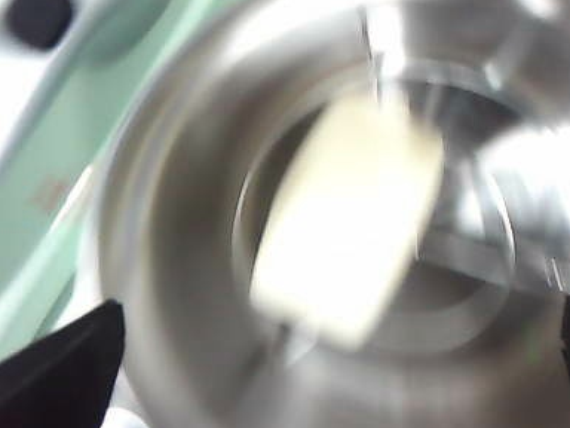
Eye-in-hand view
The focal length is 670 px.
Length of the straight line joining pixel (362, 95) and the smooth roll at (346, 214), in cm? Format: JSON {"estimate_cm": 3.6}
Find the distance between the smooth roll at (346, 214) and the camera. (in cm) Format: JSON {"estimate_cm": 17.3}
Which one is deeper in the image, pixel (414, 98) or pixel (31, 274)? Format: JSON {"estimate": "pixel (31, 274)"}
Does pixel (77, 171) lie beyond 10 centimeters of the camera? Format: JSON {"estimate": true}
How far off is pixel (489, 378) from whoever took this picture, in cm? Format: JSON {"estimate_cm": 19.6}
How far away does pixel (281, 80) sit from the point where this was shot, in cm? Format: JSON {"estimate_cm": 17.1}
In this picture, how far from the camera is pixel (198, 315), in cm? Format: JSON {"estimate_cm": 17.7}
